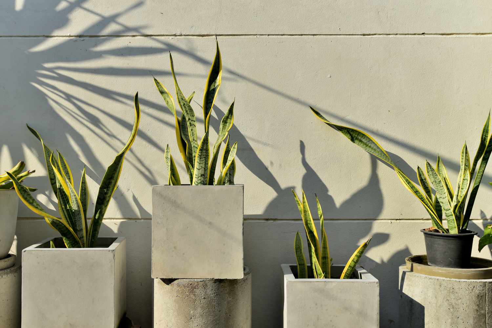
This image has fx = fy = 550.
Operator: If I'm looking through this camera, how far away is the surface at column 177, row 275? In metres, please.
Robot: about 1.67m
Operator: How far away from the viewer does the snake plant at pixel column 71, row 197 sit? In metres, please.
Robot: about 1.80m
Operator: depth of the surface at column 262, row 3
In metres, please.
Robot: about 2.04m
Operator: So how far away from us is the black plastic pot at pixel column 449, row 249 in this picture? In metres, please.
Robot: about 1.75m
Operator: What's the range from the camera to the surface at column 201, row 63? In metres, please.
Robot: about 2.04m
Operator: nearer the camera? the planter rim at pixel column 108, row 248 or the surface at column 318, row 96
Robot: the planter rim at pixel column 108, row 248
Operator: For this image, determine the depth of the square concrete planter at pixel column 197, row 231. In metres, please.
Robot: about 1.67m
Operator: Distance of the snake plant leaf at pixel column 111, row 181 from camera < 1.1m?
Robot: no
